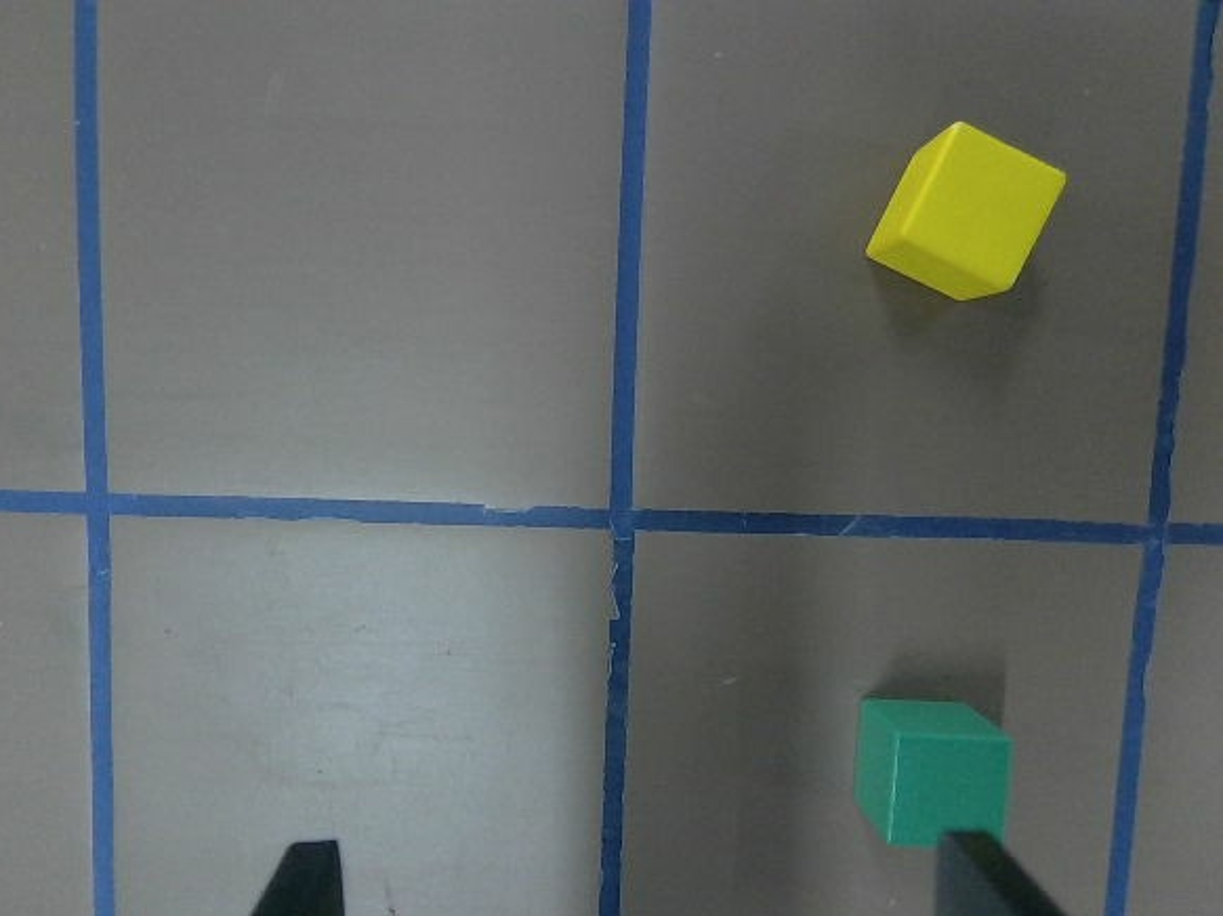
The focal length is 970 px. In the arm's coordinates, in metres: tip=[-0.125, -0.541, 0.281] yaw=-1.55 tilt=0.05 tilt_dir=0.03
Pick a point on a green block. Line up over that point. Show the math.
Green block: at (931, 767)
Going straight down, the gripper lands at: (589, 595)
Gap right in the image ≈ 0.139 m
Gap up in the image ≈ -0.067 m
Image right, in the arm's axes = (cos(yaw), sin(yaw)) = (cos(-1.55), sin(-1.55)) = (0.021, -1.000)
Image up, in the arm's axes = (-sin(yaw), cos(yaw)) = (1.000, 0.021)
Move = gap right * image right + gap up * image up = 0.139 * (0.021, -1.000) + (-0.067) * (1.000, 0.021) = (-0.064, -0.140) m
Target = tip + move = (-0.125, -0.541) + (-0.064, -0.140) = (-0.189, -0.681) m
Distance to move = sqrt((-0.064)^2 + (-0.140)^2) = 0.154 m
Lined up before the move (within 0.02 m)? 0.154 >= 0.02, so no
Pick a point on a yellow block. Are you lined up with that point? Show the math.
Yellow block: at (973, 200)
Going straight down, the gripper lands at: (589, 595)
Gap right in the image ≈ 0.151 m
Gap up in the image ≈ 0.161 m
Image right, in the arm's axes = (cos(yaw), sin(yaw)) = (cos(-1.55), sin(-1.55)) = (0.021, -1.000)
Image up, in the arm's axes = (-sin(yaw), cos(yaw)) = (1.000, 0.021)
Move = gap right * image right + gap up * image up = 0.151 * (0.021, -1.000) + 0.161 * (1.000, 0.021) = (0.164, -0.148) m
Target = tip + move = (-0.125, -0.541) + (0.164, -0.148) = (0.039, -0.689) m
Distance to move = sqrt(0.164^2 + (-0.148)^2) = 0.221 m
Lined up (within 0.02 m)? 0.221 >= 0.02, so no
